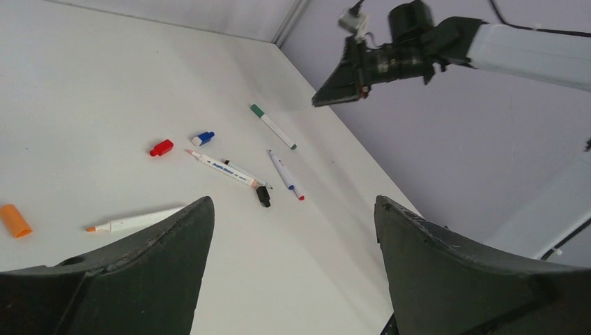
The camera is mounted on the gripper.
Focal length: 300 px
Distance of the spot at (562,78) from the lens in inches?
~14.5 in.
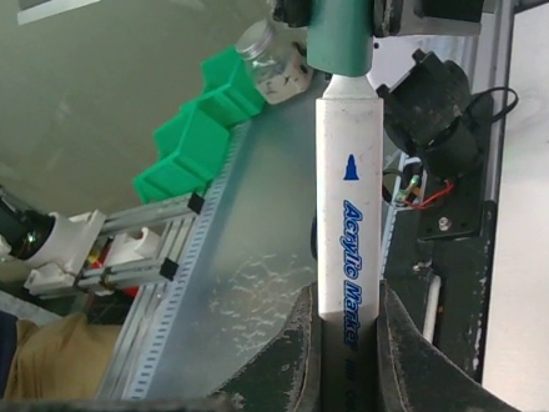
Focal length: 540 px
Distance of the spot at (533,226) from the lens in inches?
~19.3 in.
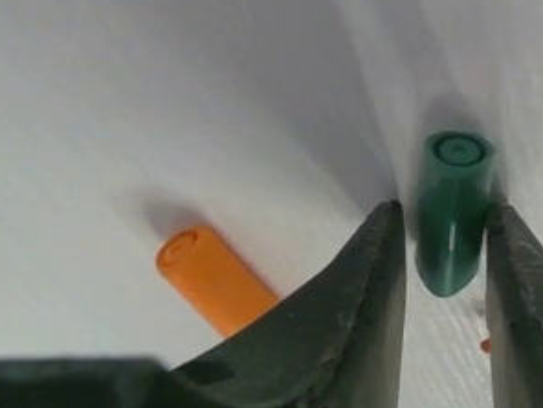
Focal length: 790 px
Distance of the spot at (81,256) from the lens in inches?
~6.8 in.
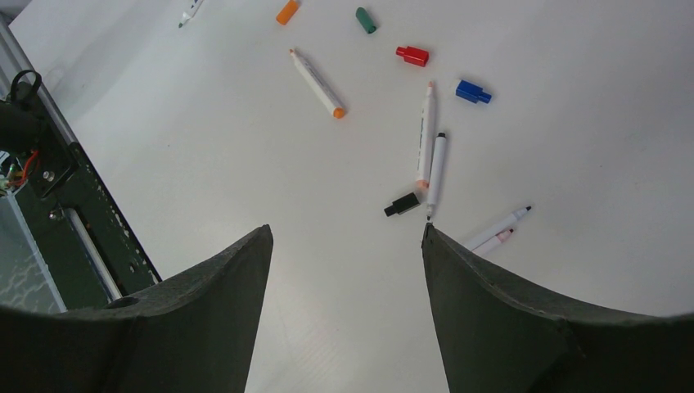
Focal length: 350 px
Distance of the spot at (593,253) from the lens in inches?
~11.6 in.
